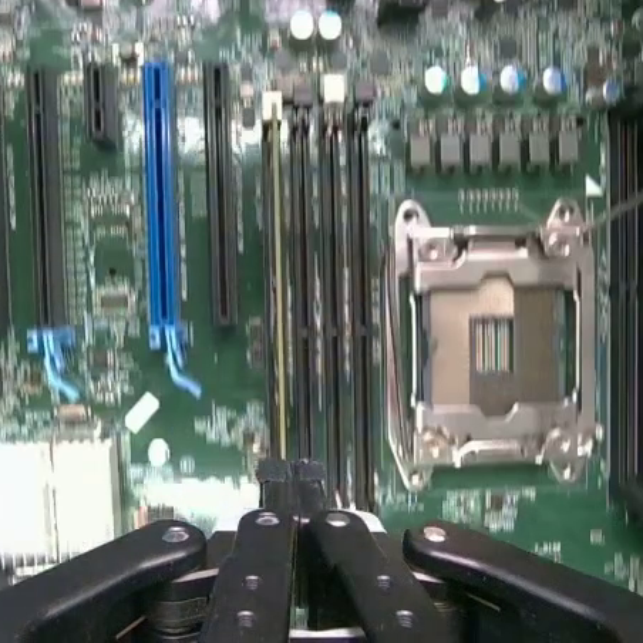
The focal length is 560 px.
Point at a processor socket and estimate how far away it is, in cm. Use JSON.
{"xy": [502, 295], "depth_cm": 19.8}
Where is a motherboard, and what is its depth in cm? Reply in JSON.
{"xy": [295, 209], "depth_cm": 19.8}
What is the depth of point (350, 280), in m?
0.199
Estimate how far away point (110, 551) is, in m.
0.095
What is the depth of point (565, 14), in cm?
19.8
